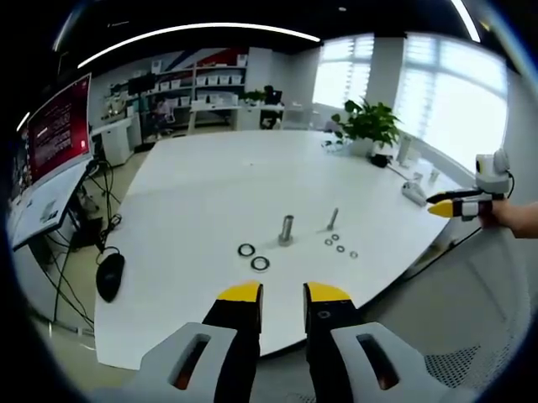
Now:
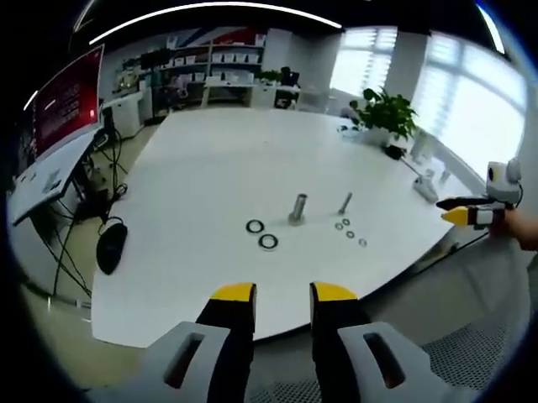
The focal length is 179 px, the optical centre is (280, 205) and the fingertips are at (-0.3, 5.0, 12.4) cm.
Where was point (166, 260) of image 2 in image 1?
[164, 287]
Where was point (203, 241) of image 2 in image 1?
[197, 267]
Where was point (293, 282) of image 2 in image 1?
[287, 300]
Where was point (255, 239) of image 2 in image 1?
[247, 262]
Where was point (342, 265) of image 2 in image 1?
[334, 279]
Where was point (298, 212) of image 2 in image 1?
[286, 233]
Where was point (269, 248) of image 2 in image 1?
[261, 270]
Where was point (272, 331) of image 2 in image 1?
[271, 348]
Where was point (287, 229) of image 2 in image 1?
[277, 250]
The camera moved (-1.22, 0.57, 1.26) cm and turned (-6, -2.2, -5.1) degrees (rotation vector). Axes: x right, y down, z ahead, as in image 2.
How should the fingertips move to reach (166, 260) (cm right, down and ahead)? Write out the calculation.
Match in image 1: (164, 287)
Lens distortion: too large to triangulate
Depth ≈ 24.9 cm
Right of the camera ≈ -19.4 cm
Down from the camera ≈ 9.5 cm
Offset = (right, down, depth) - fingertips = (-19.4, 9.5, 24.9) - (-0.3, 5.0, 12.4) = (-19.1, 4.5, 12.5) cm
Would the fingertips close on that exact spot? no
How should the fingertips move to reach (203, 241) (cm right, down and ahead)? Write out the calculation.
Match in image 1: (197, 267)
Lens distortion: too large to triangulate
Depth ≈ 29.3 cm
Right of the camera ≈ -13.8 cm
Down from the camera ≈ 6.5 cm
Offset = (right, down, depth) - fingertips = (-13.8, 6.5, 29.3) - (-0.3, 5.0, 12.4) = (-13.5, 1.5, 16.9) cm
Would the fingertips close on that exact spot? no
